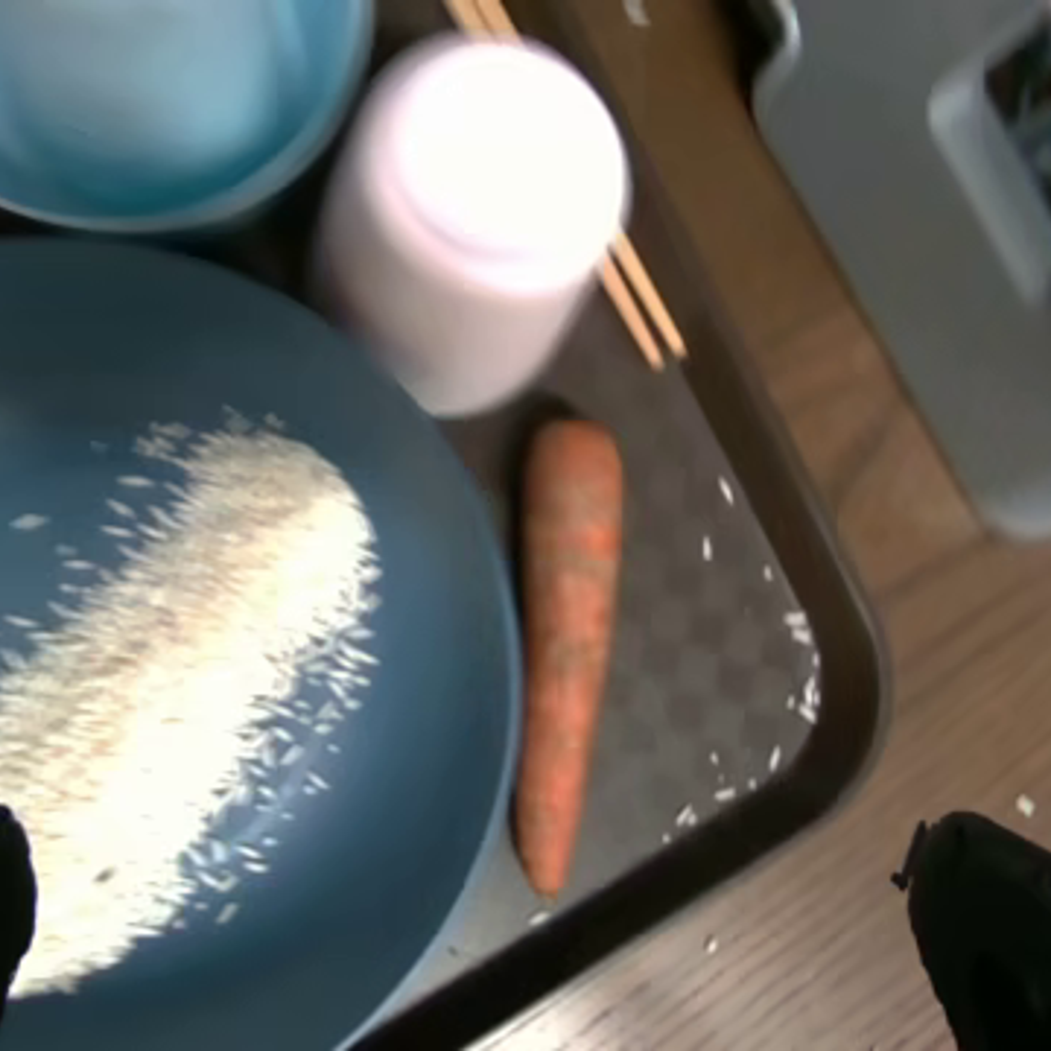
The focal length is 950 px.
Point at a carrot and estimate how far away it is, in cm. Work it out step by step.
Pixel: (570, 483)
Opposite edges: (562, 889), (575, 422)
Size in pixels = √((575 - 562)² + (889 - 422)²) = 467 px
Physical size ≈ 12.6 cm
Depth = focal length · physical size / size in pixels = 950 · 12.6 / 467 = 25.6 cm
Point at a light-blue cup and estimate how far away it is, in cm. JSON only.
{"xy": [124, 115], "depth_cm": 25.6}
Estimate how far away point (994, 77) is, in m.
0.23
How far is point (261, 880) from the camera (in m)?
0.25
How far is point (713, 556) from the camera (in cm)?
28.4
